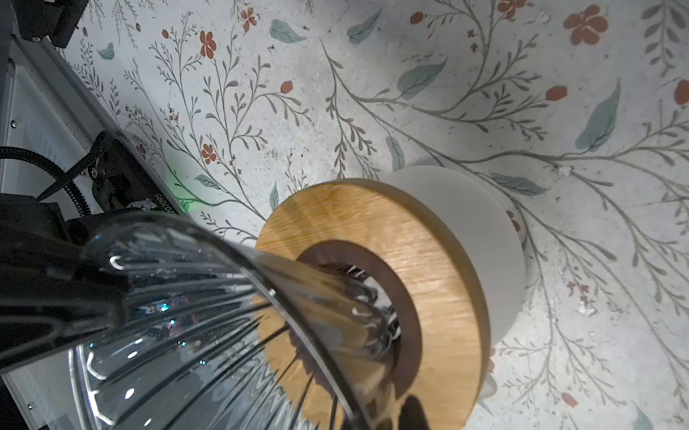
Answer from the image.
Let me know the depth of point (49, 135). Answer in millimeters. approximately 475 mm
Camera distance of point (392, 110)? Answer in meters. approximately 0.225 m
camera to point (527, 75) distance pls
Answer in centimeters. approximately 18.0 cm
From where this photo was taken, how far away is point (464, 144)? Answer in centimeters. approximately 20.5 cm
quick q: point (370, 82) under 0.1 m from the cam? no
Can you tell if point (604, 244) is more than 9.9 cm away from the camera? yes
